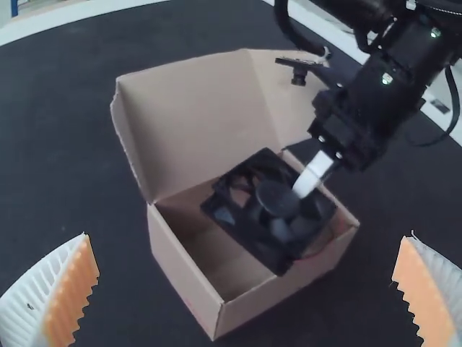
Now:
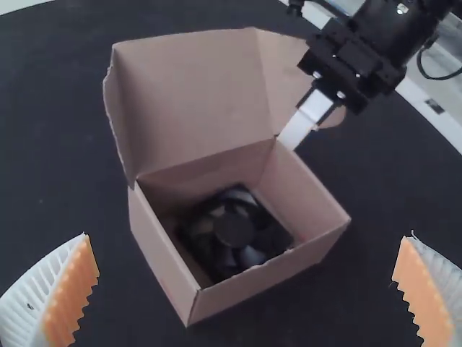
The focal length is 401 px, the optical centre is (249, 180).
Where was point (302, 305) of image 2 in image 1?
[321, 311]
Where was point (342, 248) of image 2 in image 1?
[356, 253]
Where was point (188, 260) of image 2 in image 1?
[210, 277]
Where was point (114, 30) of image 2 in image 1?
[118, 59]
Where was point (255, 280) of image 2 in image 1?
[275, 290]
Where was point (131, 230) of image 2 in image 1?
[152, 253]
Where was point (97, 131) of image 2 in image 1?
[111, 161]
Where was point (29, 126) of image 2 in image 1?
[44, 160]
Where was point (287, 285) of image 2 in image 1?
[306, 293]
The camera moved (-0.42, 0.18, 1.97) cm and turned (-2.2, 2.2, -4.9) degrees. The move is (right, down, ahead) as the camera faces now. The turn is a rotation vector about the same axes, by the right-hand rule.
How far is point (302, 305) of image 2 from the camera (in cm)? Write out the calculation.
Match in image 1: (321, 311)
Lens distortion: too large to triangulate
Depth by eye ≈ 40.2 cm
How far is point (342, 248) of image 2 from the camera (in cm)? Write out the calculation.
Match in image 1: (356, 253)
Lens distortion: too large to triangulate
Depth by eye ≈ 46.9 cm
